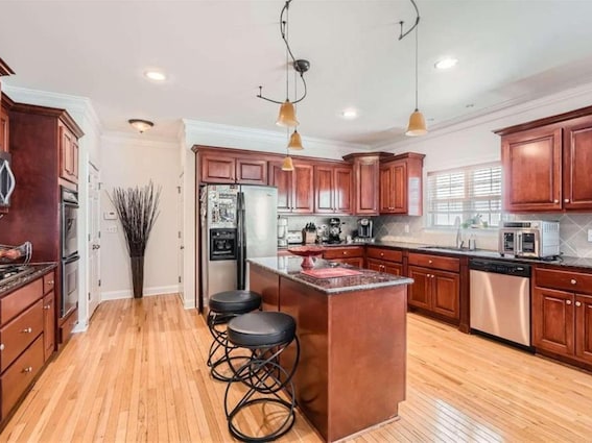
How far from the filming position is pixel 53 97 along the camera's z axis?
3.62 metres

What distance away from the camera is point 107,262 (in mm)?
5221

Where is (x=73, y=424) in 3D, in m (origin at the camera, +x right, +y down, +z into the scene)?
(-1.42, 1.31, 2.11)

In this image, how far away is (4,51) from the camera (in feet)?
8.89

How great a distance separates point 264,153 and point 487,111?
3.00 metres

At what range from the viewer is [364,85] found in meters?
3.27

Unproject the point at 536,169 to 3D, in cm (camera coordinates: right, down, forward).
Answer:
(247, -54, 317)

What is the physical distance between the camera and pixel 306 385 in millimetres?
2104

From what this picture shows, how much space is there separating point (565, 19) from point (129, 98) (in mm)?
4030

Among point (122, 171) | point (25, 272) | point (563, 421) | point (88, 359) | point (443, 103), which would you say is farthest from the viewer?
point (122, 171)

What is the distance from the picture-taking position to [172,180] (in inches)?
220

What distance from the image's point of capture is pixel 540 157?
3.13 m

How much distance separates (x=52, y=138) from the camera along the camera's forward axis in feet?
10.3

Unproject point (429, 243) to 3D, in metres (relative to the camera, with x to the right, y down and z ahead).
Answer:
(2.08, 0.34, 4.86)

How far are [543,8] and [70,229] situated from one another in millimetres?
4519

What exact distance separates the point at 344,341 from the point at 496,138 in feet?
11.5

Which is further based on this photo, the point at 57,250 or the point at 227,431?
the point at 57,250

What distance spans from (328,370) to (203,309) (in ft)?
9.76

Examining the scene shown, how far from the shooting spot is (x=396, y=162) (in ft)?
16.8

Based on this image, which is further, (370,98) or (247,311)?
(370,98)

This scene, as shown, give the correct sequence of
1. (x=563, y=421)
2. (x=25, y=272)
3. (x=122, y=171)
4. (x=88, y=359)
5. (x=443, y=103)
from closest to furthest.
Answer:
(x=563, y=421) → (x=25, y=272) → (x=88, y=359) → (x=443, y=103) → (x=122, y=171)

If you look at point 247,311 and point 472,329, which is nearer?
point 247,311

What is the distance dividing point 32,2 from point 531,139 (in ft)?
14.1
